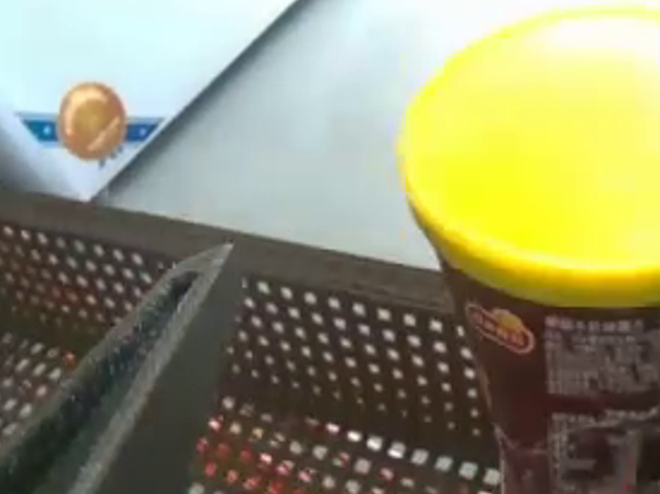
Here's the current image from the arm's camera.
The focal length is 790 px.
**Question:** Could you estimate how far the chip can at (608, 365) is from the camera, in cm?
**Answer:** 13.8 cm

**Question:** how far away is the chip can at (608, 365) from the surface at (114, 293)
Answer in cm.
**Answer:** 26.8 cm

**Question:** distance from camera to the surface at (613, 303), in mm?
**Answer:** 126 mm

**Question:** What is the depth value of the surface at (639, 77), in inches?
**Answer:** 5.9 in

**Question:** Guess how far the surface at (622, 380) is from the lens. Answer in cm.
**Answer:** 14.0 cm

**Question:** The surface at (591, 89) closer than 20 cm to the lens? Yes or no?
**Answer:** yes

